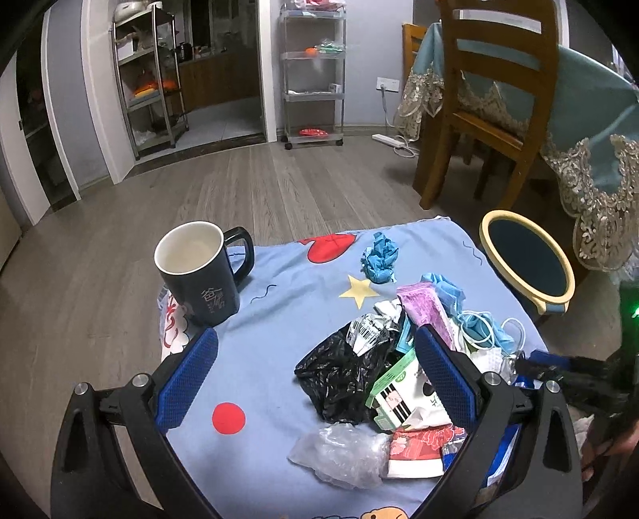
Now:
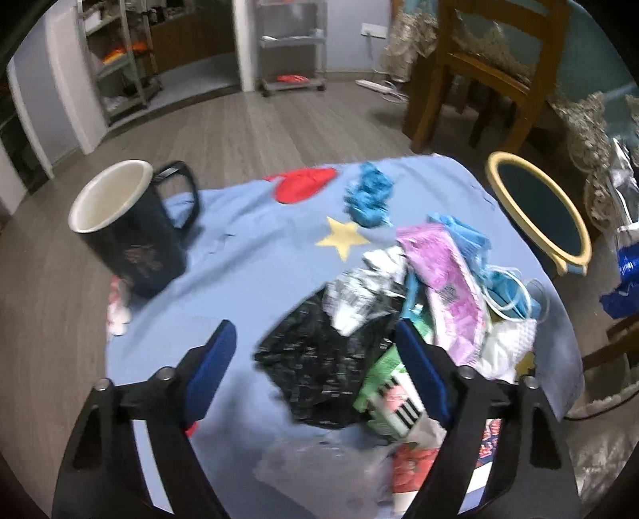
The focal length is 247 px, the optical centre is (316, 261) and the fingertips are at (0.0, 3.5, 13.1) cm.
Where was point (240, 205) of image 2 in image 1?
[281, 262]
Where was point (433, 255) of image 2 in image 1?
[421, 304]
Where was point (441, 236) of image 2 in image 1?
[428, 291]
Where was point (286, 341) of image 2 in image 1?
[318, 362]
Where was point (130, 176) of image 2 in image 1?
[208, 236]
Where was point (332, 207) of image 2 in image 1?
[351, 268]
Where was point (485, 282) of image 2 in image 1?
[462, 323]
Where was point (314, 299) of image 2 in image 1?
[338, 334]
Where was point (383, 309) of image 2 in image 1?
[385, 339]
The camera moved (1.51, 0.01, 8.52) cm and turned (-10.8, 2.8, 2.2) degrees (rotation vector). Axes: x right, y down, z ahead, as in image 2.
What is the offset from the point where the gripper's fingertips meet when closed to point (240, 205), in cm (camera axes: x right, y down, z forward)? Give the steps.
Same point in image 1: (281, 262)
Lens distortion: too large to triangulate
Estimated depth: about 25.8 cm
Right of the camera: about -8.5 cm
Down from the camera: about -6.2 cm
From the fingertips = (right, down, depth) - fingertips = (-8.5, -6.2, 25.8) - (0.0, 3.5, 13.1) = (-8.5, -9.7, 12.7) cm
If I closed now, would that point be between the fingertips? no
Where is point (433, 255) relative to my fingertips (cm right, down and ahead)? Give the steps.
Same point in image 1: (421, 304)
Lens distortion: too large to triangulate
Estimated depth: about 16.1 cm
Right of the camera: about 8.3 cm
Down from the camera: about -0.4 cm
From the fingertips = (right, down, depth) - fingertips = (8.3, -0.4, 16.1) - (0.0, 3.5, 13.1) = (8.3, -3.9, 3.0) cm
If I closed now, would that point be between the fingertips? no
